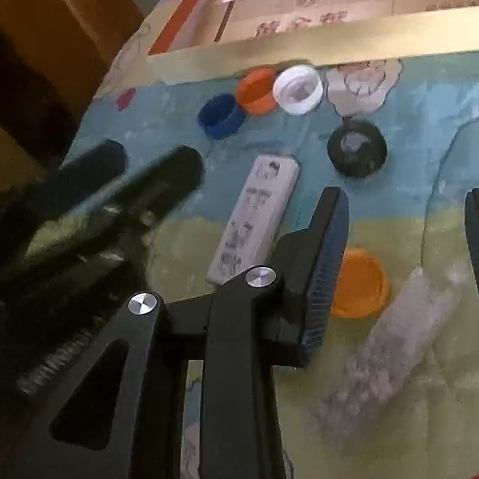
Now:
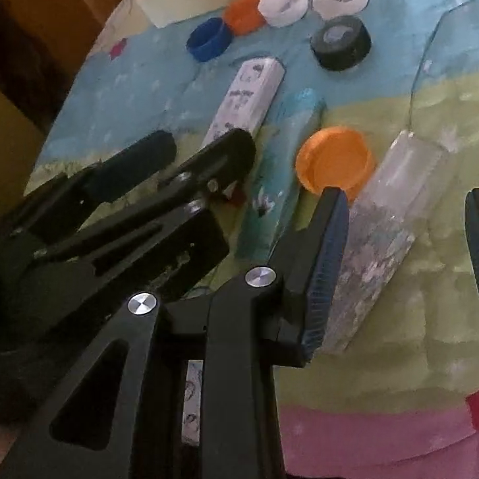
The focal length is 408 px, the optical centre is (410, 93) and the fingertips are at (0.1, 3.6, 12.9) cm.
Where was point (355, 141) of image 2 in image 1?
[370, 264]
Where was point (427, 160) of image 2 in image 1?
[438, 296]
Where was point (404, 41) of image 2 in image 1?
[419, 155]
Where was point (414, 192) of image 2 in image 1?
[423, 322]
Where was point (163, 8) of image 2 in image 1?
[172, 70]
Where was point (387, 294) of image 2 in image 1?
[395, 403]
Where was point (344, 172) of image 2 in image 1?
[360, 294]
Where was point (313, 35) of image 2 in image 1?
[329, 134]
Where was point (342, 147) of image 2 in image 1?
[357, 269]
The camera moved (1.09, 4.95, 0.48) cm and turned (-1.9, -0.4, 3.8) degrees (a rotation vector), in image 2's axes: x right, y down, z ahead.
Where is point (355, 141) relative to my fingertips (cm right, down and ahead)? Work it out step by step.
Match in image 1: (370, 264)
Lens distortion: too large to triangulate
Estimated depth ≈ 15.7 cm
Right of the camera = (x - centre x) · depth / focal length = (355 - 410) · 15.7 / 408 = -2.1 cm
Down from the camera = (y - centre y) · depth / focal length = (141 - 93) · 15.7 / 408 = 1.8 cm
From the fingertips = (right, down, depth) - fingertips = (-2.1, 1.8, 15.7) - (0.1, 3.6, 12.9) = (-2.2, -1.8, 2.8) cm
Between the fingers? no
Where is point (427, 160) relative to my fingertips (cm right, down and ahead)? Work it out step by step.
Match in image 1: (438, 296)
Lens distortion: too large to triangulate
Estimated depth ≈ 14.2 cm
Right of the camera = (x - centre x) · depth / focal length = (427 - 410) · 14.2 / 408 = 0.6 cm
Down from the camera = (y - centre y) · depth / focal length = (160 - 93) · 14.2 / 408 = 2.3 cm
From the fingertips = (right, down, depth) - fingertips = (0.6, 2.3, 14.2) - (0.1, 3.6, 12.9) = (0.5, -1.3, 1.3) cm
Between the fingers? no
